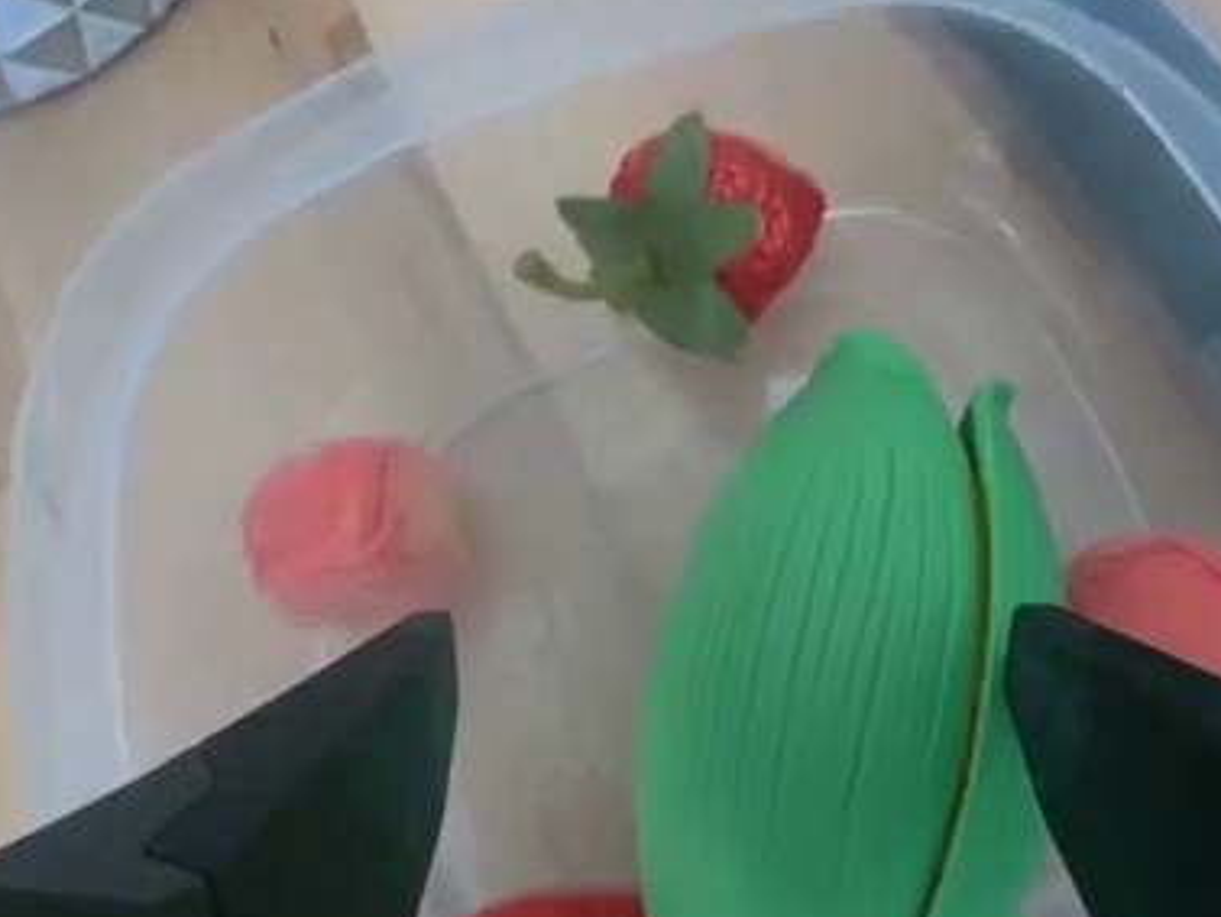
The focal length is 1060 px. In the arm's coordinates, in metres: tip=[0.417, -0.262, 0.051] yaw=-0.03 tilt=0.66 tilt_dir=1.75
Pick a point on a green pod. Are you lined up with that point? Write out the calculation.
Green pod: pixel (843, 685)
Going straight down, the gripper lands at: (740, 654)
Error right in the image ≈ 0.010 m
Error up in the image ≈ -0.004 m
Image right, in the arm's axes = (cos(yaw), sin(yaw)) = (cos(-0.03), sin(-0.03)) = (1.000, -0.030)
Image up, in the arm's axes = (-sin(yaw), cos(yaw)) = (0.030, 1.000)
Move = error right × image right + error up × image up = 0.010 × (1.000, -0.030) + (-0.004) × (0.030, 1.000) = (0.010, -0.004) m
Target = tip + move = (0.417, -0.262) + (0.010, -0.004) = (0.427, -0.266) m
Length of the move = √(0.010² + (-0.004)²) = 0.011 m
Lined up (within 0.02 m)? 0.011 < 0.02, so yes
